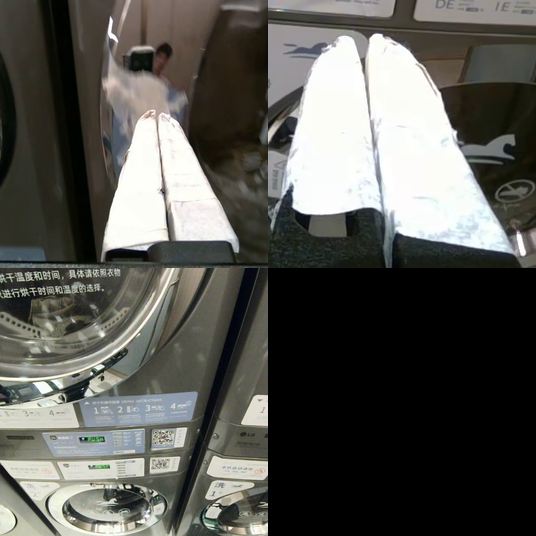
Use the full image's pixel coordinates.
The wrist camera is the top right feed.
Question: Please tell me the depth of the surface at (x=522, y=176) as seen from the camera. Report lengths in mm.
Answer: Roughly 815 mm from the viewpoint.

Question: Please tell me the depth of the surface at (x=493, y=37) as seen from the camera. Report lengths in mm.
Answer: Roughly 549 mm from the viewpoint.

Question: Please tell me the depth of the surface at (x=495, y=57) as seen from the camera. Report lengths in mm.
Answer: Roughly 581 mm from the viewpoint.

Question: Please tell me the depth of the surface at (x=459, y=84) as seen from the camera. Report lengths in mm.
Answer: Roughly 620 mm from the viewpoint.

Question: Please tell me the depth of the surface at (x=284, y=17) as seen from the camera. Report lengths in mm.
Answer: Roughly 514 mm from the viewpoint.

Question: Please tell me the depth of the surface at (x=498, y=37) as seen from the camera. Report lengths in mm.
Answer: Roughly 550 mm from the viewpoint.

